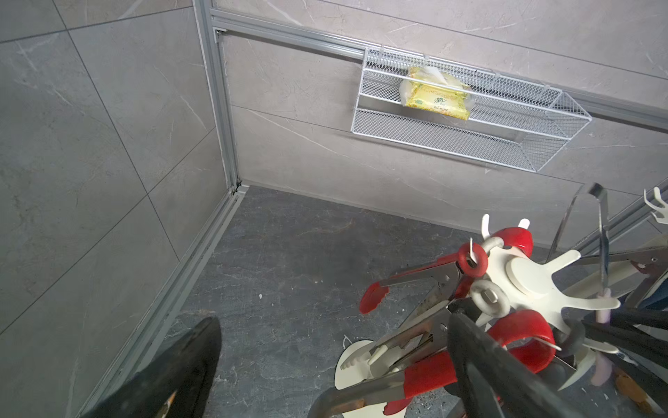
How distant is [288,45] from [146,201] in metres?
0.43

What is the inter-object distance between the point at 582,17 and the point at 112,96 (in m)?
0.84

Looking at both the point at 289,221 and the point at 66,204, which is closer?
the point at 66,204

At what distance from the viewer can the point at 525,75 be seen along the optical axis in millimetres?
512

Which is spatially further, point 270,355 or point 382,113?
point 382,113

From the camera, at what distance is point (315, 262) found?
0.60 meters

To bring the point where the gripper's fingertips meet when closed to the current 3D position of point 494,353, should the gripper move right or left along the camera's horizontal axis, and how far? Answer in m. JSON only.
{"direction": "right", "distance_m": 0.049}

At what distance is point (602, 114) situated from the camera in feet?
1.69

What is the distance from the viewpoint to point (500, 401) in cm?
7.6

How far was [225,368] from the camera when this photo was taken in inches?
16.81

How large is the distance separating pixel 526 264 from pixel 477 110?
1.347ft

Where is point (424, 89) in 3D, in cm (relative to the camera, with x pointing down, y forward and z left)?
(-19.3, 43.7, -17.1)

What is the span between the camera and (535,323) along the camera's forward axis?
144 millimetres

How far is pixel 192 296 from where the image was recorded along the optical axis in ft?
1.65

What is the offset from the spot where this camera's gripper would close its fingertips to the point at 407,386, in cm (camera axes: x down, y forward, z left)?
(9.8, 10.3, -6.3)

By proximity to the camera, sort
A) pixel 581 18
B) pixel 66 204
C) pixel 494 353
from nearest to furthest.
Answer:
pixel 494 353 < pixel 66 204 < pixel 581 18

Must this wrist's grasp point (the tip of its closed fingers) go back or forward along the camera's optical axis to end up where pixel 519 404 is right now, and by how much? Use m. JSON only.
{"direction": "back", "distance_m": 0.034}

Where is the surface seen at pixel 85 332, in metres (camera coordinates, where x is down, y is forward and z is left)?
(0.205, 0.383, 0.408)

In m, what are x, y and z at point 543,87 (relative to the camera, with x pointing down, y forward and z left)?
(-0.221, 0.492, -0.445)

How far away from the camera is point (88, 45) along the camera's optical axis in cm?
31.4

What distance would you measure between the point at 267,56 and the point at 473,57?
46.7 centimetres

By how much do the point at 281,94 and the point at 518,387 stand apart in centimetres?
65.6

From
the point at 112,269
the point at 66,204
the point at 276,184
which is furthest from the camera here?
the point at 276,184

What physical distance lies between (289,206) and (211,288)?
0.982 ft

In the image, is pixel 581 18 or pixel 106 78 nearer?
pixel 106 78

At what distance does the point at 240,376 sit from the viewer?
422 millimetres

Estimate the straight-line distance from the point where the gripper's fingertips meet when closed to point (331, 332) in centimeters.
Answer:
45.4
